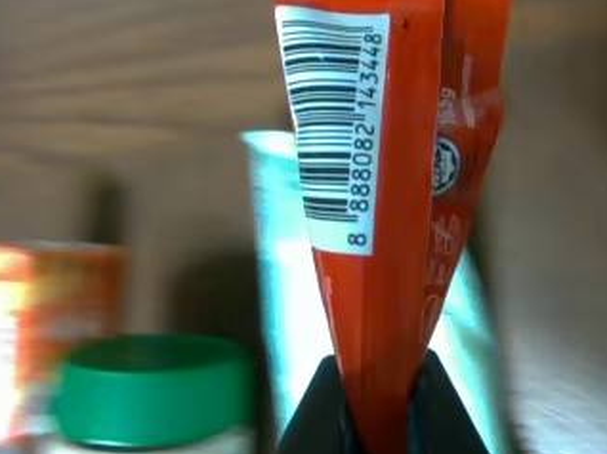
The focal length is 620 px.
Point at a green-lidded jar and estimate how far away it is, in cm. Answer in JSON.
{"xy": [149, 449], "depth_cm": 18.9}
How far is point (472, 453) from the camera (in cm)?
6.4
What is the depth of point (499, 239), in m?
0.206
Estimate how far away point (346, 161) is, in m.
0.078
